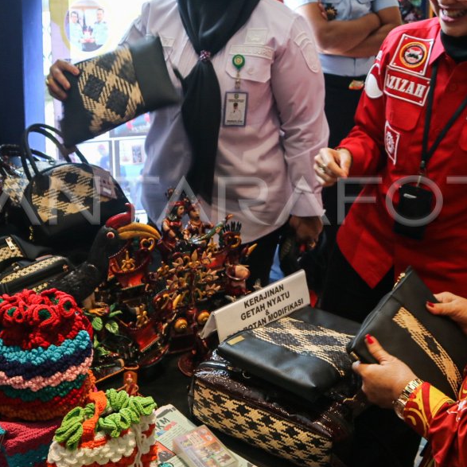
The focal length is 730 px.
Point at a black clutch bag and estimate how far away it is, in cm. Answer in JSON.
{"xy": [296, 352], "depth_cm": 116.2}
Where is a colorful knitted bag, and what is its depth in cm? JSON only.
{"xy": [35, 356], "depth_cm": 99.1}
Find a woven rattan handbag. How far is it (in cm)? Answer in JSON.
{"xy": [67, 196], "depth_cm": 174.2}
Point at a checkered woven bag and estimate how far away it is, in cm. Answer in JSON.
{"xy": [272, 417], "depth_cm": 110.5}
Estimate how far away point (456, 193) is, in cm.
149.1
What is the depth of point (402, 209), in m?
1.543
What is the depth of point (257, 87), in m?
1.825
